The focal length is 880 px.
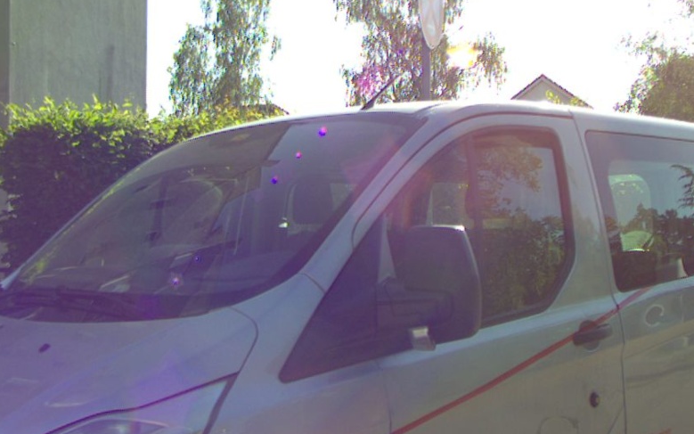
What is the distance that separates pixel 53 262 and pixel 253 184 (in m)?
1.22

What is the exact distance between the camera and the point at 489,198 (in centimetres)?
277

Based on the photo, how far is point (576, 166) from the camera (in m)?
3.15

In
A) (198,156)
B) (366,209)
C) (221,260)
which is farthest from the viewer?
(198,156)

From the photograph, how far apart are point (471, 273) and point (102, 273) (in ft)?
4.26

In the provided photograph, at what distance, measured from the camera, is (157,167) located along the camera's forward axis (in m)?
3.36

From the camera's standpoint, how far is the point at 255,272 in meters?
2.43

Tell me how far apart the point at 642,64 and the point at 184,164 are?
4389 centimetres

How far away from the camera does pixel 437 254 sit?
2.30m

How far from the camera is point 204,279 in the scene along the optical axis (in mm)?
2486

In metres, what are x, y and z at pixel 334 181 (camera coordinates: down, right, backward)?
(-0.10, -0.04, -2.59)

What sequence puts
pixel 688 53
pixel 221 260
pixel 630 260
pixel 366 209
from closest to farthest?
pixel 366 209 → pixel 221 260 → pixel 630 260 → pixel 688 53

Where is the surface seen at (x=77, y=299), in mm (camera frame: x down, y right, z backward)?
(249, -845, -2671)

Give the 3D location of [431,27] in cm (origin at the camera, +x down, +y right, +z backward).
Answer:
(-121, 53, -600)

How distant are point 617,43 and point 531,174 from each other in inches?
1714

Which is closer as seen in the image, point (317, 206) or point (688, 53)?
point (317, 206)

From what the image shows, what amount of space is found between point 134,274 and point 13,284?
0.68m

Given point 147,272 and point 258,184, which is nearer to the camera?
point 147,272

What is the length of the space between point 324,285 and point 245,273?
166 centimetres

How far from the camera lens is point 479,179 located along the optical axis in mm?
2861

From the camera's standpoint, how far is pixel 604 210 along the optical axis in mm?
3203

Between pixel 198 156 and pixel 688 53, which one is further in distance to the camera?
pixel 688 53

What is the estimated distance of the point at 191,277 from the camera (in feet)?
8.26
